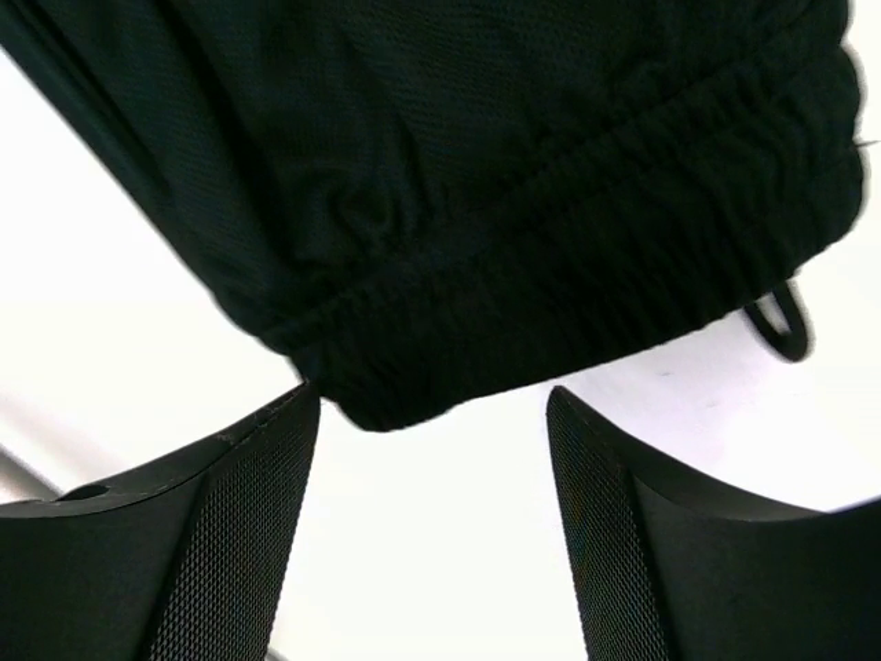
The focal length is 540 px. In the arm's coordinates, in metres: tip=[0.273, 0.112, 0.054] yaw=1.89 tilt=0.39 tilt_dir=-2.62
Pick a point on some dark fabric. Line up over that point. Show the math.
Dark fabric: at (450, 203)
Where the gripper would land: (431, 395)
Error right in the picture ~ 0.005 m
Error up in the picture ~ 0.054 m
Picture right, in the arm's axes = (cos(yaw), sin(yaw)) = (cos(1.89), sin(1.89)) = (-0.314, 0.949)
Picture up, in the arm's axes = (-sin(yaw), cos(yaw)) = (-0.949, -0.314)
Move = error right * picture right + error up * picture up = 0.005 * (-0.314, 0.949) + 0.054 * (-0.949, -0.314) = (-0.053, -0.012) m
New position = tip + move = (0.273, 0.112) + (-0.053, -0.012) = (0.220, 0.100) m
Length of the move = sqrt((-0.053)**2 + (-0.012)**2) = 0.054 m
Already lined up (within 0.02 m)? 0.054 >= 0.02, so no
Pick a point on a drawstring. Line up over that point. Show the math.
Drawstring: at (772, 336)
Where the gripper would land: (431, 395)
Error right in the picture ~ 0.103 m
Error up in the picture ~ 0.006 m
Picture right, in the arm's axes = (cos(yaw), sin(yaw)) = (cos(1.89), sin(1.89)) = (-0.314, 0.949)
Picture up, in the arm's axes = (-sin(yaw), cos(yaw)) = (-0.949, -0.314)
Move = error right * picture right + error up * picture up = 0.103 * (-0.314, 0.949) + 0.006 * (-0.949, -0.314) = (-0.038, 0.096) m
New position = tip + move = (0.273, 0.112) + (-0.038, 0.096) = (0.235, 0.208) m
Length of the move = sqrt((-0.038)**2 + 0.096**2) = 0.103 m
Already lined up (within 0.02 m)? 0.103 >= 0.02, so no
